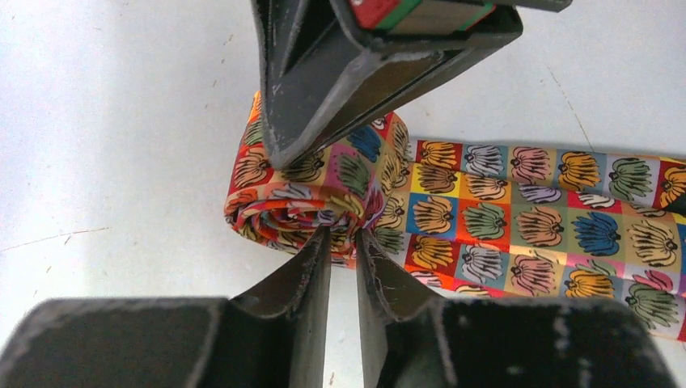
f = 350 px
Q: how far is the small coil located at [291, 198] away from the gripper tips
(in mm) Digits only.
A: 36
